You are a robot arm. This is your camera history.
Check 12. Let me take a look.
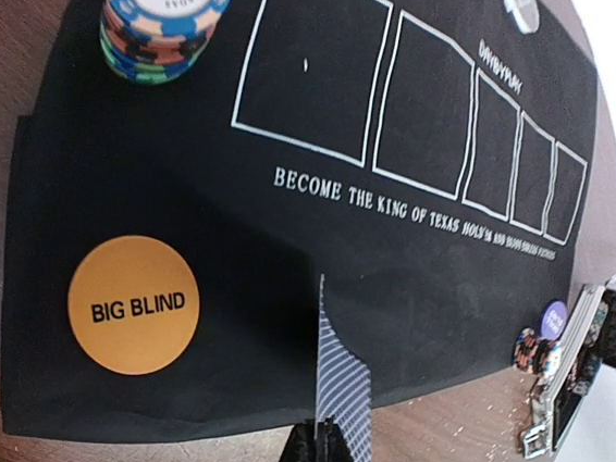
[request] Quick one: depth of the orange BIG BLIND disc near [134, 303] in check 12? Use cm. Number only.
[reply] 11.5
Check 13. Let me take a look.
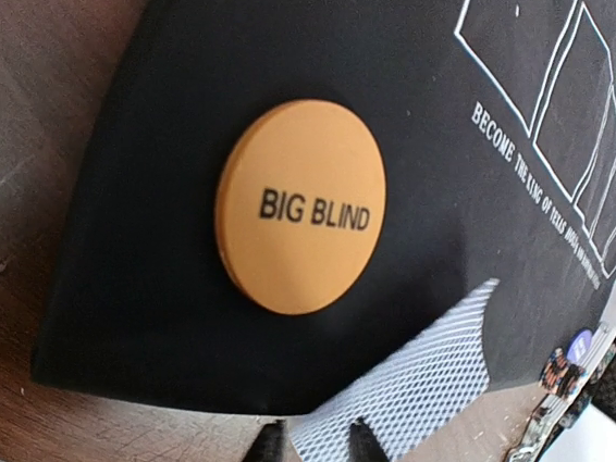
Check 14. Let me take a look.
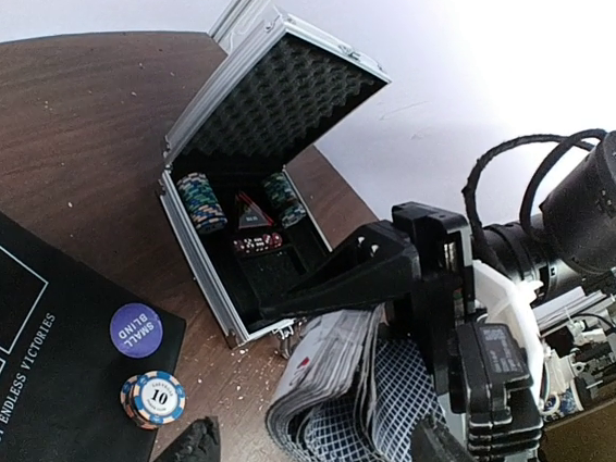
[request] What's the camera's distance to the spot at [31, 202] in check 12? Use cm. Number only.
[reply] 10.1
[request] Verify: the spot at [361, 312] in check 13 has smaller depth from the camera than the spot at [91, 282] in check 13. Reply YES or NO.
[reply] NO
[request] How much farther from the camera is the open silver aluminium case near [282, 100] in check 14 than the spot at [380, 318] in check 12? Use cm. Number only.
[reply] 20.7
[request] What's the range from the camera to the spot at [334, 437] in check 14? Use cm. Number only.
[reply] 11.4
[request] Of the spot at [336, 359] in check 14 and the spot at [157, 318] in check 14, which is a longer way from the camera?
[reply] spot at [157, 318] in check 14
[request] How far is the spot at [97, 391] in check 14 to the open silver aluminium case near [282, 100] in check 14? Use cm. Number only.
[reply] 34.2
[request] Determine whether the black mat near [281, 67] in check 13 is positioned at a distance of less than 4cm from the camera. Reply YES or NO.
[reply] NO
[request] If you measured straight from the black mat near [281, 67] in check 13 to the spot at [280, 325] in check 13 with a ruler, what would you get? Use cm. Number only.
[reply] 6.6
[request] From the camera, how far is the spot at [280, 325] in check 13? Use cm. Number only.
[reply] 9.7
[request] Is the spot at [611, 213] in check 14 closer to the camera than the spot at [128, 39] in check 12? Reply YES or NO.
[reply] NO
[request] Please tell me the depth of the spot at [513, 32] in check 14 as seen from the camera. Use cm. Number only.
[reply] 54.2
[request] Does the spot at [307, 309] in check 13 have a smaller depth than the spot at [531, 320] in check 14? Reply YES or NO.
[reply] YES
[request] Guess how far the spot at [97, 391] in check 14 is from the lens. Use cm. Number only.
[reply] 23.4
